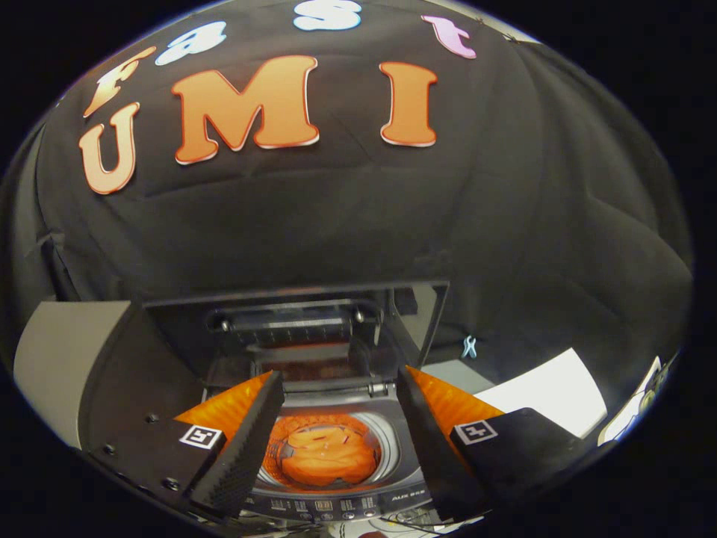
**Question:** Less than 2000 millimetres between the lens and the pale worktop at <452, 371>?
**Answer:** yes

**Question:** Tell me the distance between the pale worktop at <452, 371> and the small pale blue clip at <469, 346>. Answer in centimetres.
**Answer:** 18.6 centimetres

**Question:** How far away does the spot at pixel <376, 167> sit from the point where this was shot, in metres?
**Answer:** 0.563 metres

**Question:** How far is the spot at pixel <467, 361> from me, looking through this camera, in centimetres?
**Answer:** 113.6 centimetres

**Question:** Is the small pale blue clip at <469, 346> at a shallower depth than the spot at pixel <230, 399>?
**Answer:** no

